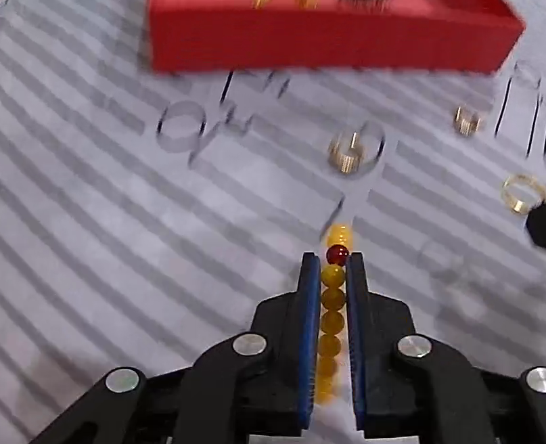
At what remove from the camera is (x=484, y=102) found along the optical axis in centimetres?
24.9

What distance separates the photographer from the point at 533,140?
9.40 inches

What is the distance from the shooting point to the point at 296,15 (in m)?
0.196

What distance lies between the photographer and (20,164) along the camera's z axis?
0.612 ft

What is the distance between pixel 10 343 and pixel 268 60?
0.653 feet

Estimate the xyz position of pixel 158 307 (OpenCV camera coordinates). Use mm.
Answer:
(-48, 37, 169)

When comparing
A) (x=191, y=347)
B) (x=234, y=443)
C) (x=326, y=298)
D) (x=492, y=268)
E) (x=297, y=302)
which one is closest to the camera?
(x=234, y=443)

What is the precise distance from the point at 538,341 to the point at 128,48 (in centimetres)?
28.8

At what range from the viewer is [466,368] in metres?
0.070

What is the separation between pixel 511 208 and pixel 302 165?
12.4 cm

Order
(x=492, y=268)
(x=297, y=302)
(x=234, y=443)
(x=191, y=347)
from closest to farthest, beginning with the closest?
(x=234, y=443) → (x=297, y=302) → (x=191, y=347) → (x=492, y=268)

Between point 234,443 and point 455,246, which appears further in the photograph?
point 455,246

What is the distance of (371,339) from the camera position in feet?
0.279

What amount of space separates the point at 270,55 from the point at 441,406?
20.4cm

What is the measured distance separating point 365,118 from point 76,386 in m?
0.202

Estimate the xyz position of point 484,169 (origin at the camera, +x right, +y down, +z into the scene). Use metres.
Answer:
(0.124, -0.029, 0.222)

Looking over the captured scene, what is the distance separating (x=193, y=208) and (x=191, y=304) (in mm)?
45

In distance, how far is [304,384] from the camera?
0.255 feet

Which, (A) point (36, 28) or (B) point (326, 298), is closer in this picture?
(B) point (326, 298)

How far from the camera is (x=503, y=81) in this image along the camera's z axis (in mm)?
263

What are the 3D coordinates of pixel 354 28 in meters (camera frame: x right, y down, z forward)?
(0.043, -0.107, 0.209)

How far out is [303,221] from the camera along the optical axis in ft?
0.640

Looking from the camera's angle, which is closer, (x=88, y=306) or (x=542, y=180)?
(x=88, y=306)
